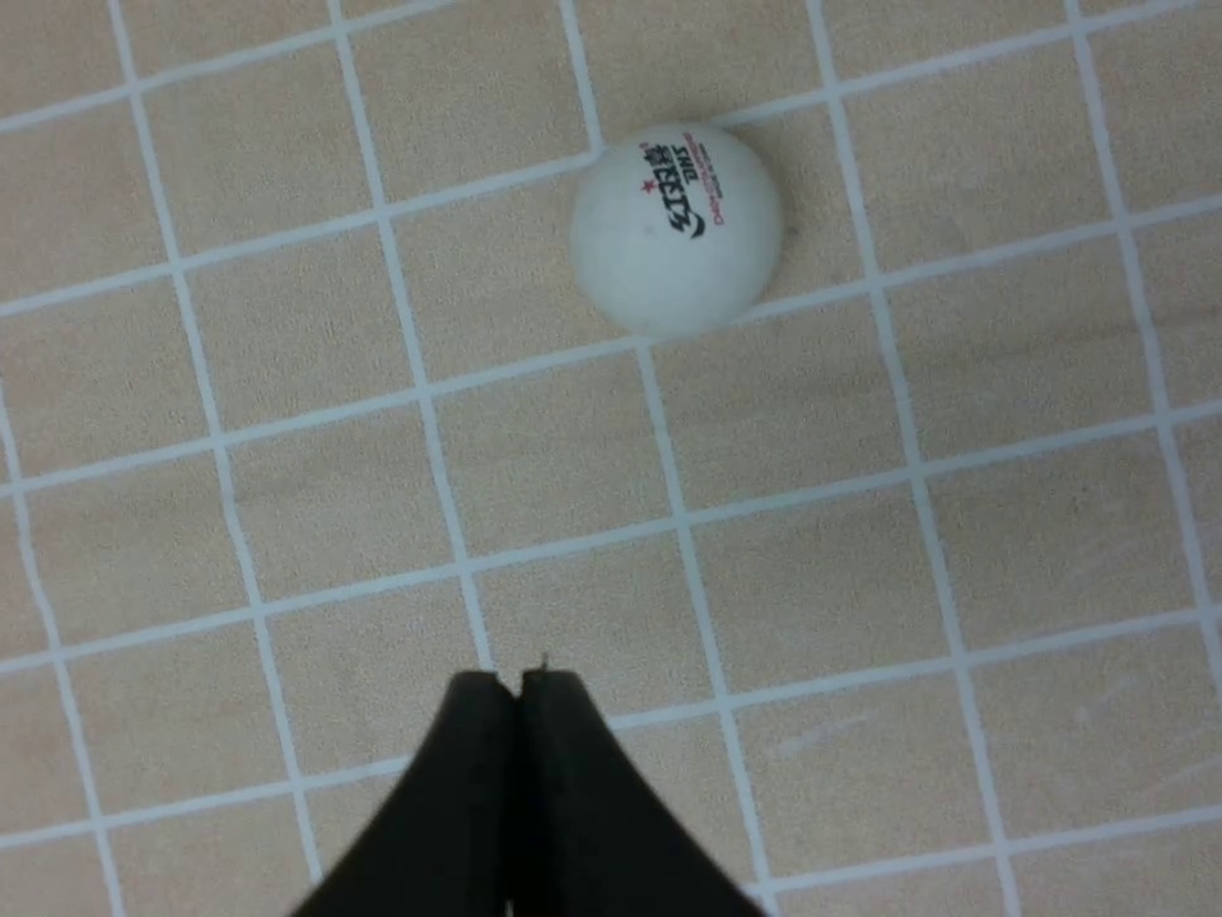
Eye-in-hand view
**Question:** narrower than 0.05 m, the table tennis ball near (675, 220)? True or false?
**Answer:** True

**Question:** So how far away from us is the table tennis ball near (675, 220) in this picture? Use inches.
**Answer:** Approximately 7.9 in.

